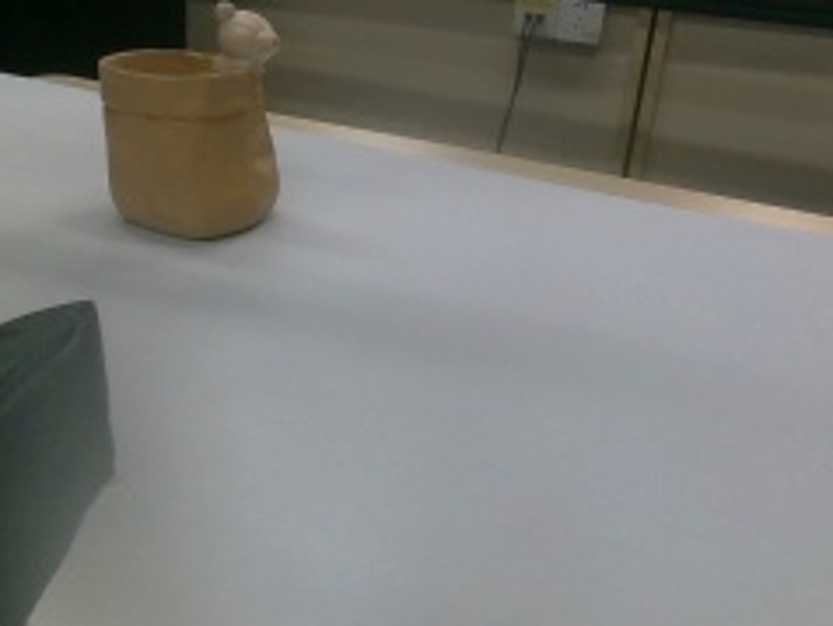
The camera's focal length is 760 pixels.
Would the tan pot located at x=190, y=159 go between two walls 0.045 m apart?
no
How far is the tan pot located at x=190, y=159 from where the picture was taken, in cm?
35.1 cm
